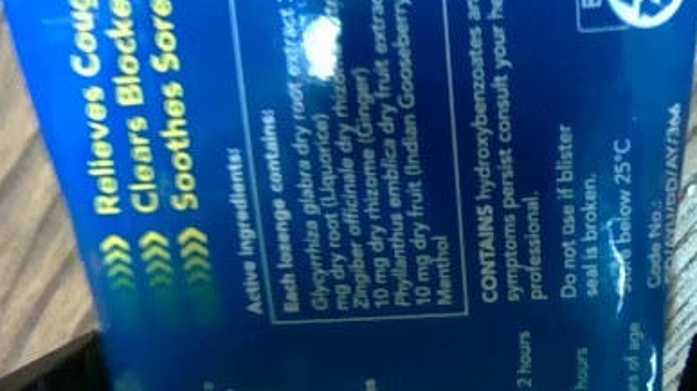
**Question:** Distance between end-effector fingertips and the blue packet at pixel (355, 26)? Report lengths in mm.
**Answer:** 57 mm

